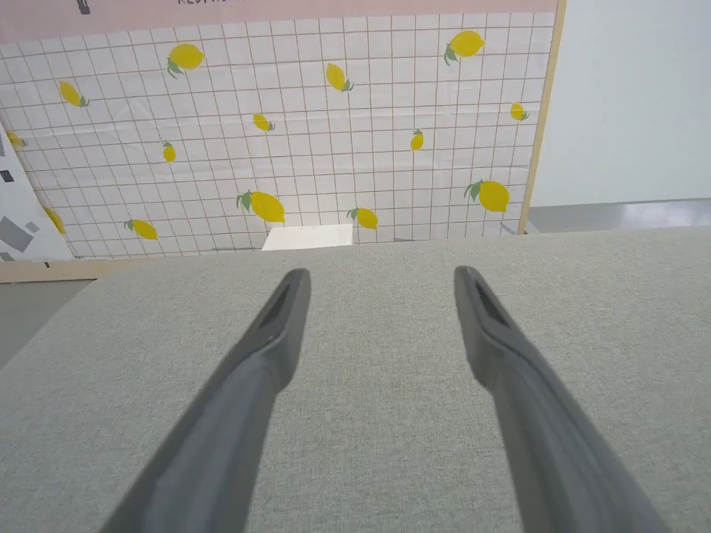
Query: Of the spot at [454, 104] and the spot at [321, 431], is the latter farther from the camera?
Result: Nope
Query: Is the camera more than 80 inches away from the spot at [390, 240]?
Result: Nope
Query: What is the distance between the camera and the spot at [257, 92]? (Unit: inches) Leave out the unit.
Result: 31.5
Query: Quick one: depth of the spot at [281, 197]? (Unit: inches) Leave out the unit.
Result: 37.3
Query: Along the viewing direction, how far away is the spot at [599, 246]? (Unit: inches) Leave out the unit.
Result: 16.4
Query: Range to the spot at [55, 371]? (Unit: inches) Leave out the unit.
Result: 12.5
